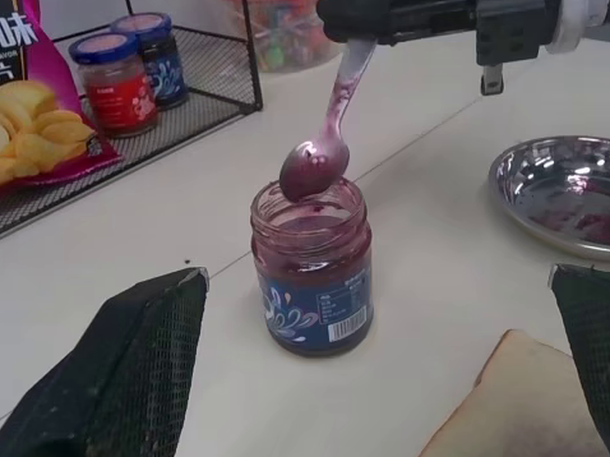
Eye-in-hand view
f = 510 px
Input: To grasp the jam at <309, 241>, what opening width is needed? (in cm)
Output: My estimate is 5.3cm.
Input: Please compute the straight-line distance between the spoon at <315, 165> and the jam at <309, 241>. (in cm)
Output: That's roughly 3.5cm.
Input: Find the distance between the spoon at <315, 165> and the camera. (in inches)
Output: 8.8in, roughly.
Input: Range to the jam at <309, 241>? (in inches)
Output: 8.5in from the camera.
